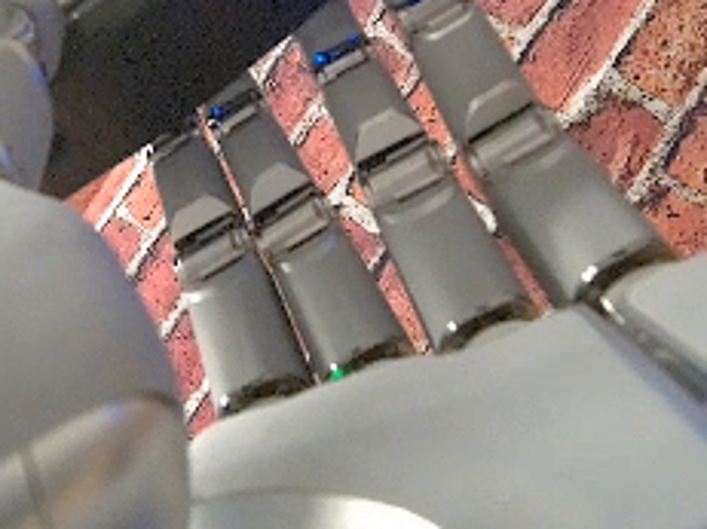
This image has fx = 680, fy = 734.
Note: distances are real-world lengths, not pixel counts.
Please compute the straight-line distance between pixel <696, 136> and pixel <102, 227>. Reply in plain English. -> As the crow flies, pixel <696, 136> to pixel <102, 227> is 0.541 m.
Is pixel <102, 227> at a shallower depth than pixel <693, 7>? Answer yes or no. -> No
how far away is pixel <674, 184> from pixel <555, 62>
Reply in plain English. -> The Euclidean distance from pixel <555, 62> to pixel <674, 184> measures 0.129 m.
Give the depth of pixel <555, 62> relative to the camera. Reply in plain English. -> Relative to the camera, pixel <555, 62> sits at a depth of 0.592 m.
how far is it pixel <693, 7> to pixel <325, 181>
Reply in plain English. -> The distance separating pixel <693, 7> and pixel <325, 181> is roughly 0.323 m.
What is the distance between the camera and pixel <674, 184>? Reply in plain English. -> Pixel <674, 184> is at a depth of 0.553 m.
